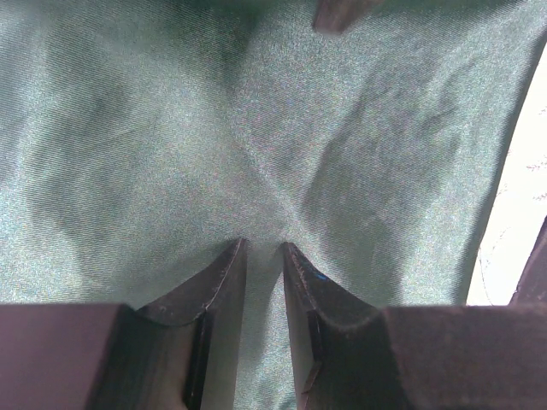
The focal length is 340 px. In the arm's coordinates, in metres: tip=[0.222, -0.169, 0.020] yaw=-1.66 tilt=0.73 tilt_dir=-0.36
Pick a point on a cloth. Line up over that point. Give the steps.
Cloth: at (256, 128)
Spot straight below the gripper: (262, 246)
Offset right in the image ≈ -0.003 m
Offset up in the image ≈ 0.052 m
Image right, in the arm's axes = (cos(yaw), sin(yaw)) = (cos(-1.66), sin(-1.66)) = (-0.089, -0.996)
Image up, in the arm's axes = (-sin(yaw), cos(yaw)) = (0.996, -0.089)
Move = offset right × image right + offset up × image up = -0.003 × (-0.089, -0.996) + 0.052 × (0.996, -0.089) = (0.052, -0.002) m
New position = tip + move = (0.222, -0.169) + (0.052, -0.002) = (0.274, -0.171) m
Distance to move = √(0.052² + (-0.002)²) = 0.052 m
Already lined up (within 0.02 m)? 0.052 ≥ 0.02, so no
